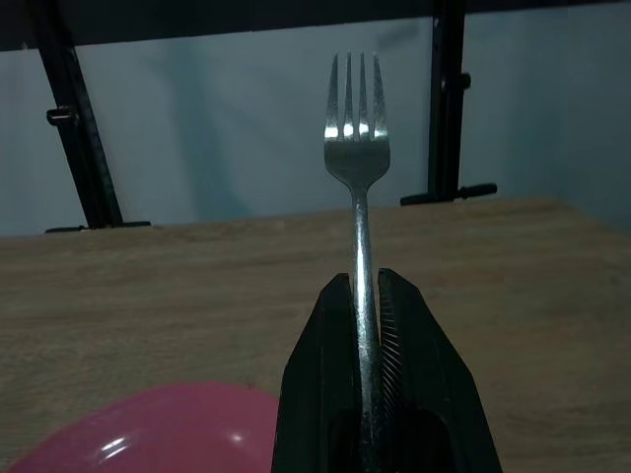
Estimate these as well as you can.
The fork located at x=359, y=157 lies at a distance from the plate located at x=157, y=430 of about 0.234m.
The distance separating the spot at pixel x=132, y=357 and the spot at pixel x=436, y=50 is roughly 0.786m.
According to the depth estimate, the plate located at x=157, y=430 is 0.262m from the camera.
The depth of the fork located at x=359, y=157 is 0.131m.
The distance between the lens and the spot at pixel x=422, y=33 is 0.917m.
